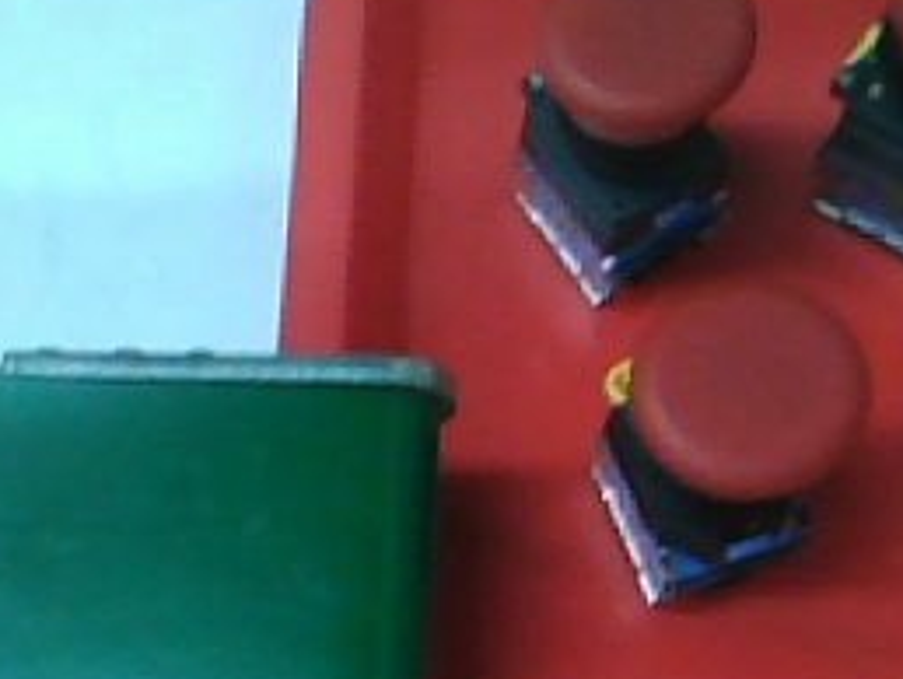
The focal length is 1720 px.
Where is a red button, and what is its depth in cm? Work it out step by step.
Location: (649, 22)
Edge pixels: (544, 42), (754, 42)
Apparent size = 754 - 544 = 210 px
Physical size: about 3.6 cm
Depth = focal length * physical size / apparent size = 1720 * 3.6 / 210 = 29.5 cm
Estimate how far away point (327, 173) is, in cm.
35.5
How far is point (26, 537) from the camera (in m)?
0.30
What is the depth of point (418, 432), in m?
0.30
